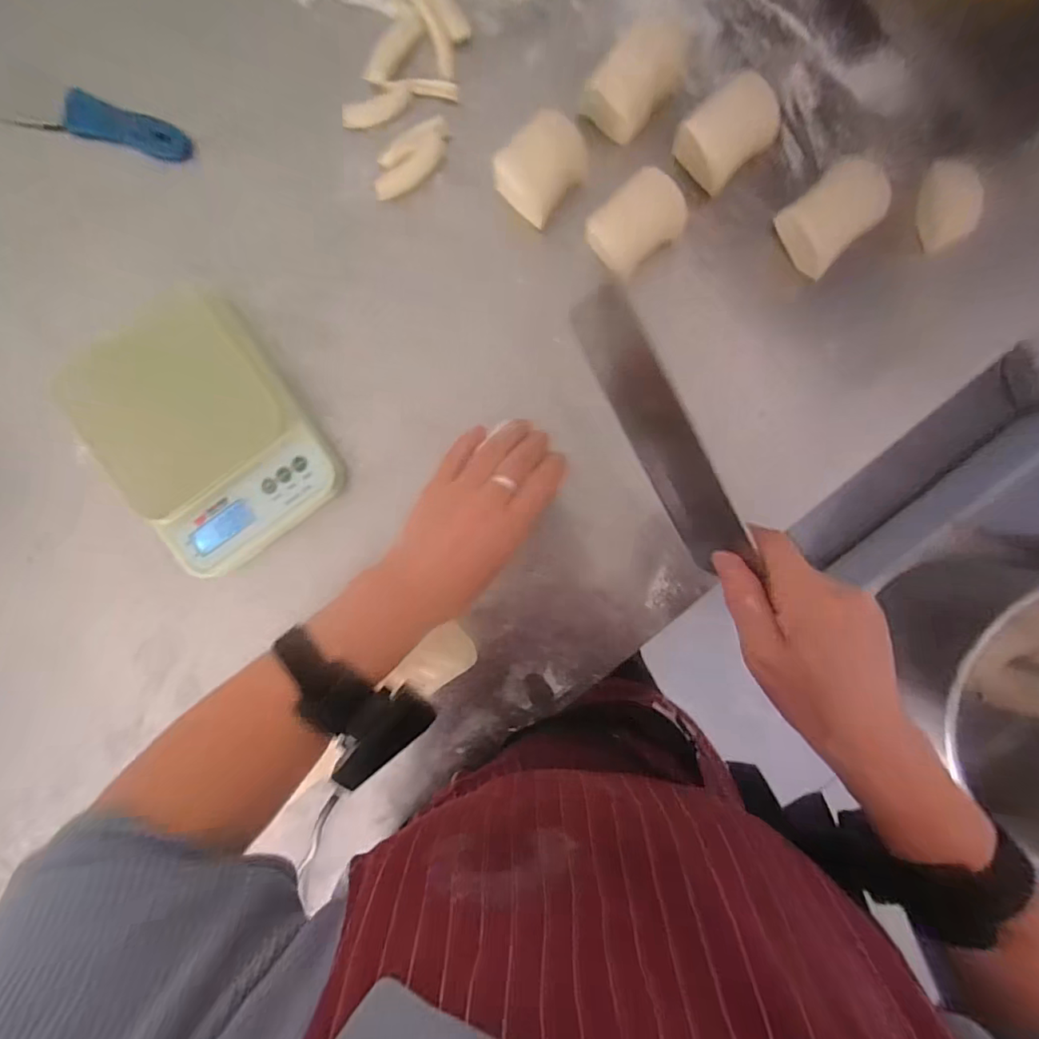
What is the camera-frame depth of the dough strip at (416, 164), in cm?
39.0
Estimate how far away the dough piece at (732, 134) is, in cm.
37.3
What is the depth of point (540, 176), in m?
0.350
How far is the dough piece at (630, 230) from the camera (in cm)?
37.7
